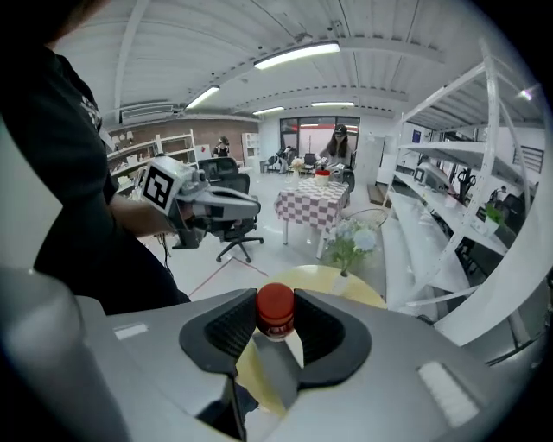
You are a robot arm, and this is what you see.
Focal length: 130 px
(1) Which is at a greater distance from the camera, the point at (x=369, y=140) or the person at (x=338, y=142)?
Solution: the point at (x=369, y=140)
(2) Need to know how much deeper the point at (x=221, y=131) is than the point at (x=245, y=225).
Solution: 278cm
(3) In this picture, how far from the camera is the point at (x=183, y=273)?
Solution: 141cm
(4) Work out how far the point at (x=397, y=198) is from the camera's viewpoint.
Solution: 159cm
(5) please estimate depth for the point at (x=370, y=263)
Solution: 144cm
(6) For the log: distance between the point at (x=397, y=198) and the person at (x=338, y=142)?
Solution: 127cm
(7) Quick sanity check: the point at (x=269, y=274) more than 200cm out from the camera? Yes or no?
Solution: no
(8) What distance separates the point at (x=221, y=131) from the point at (x=183, y=273)?
Solution: 505cm
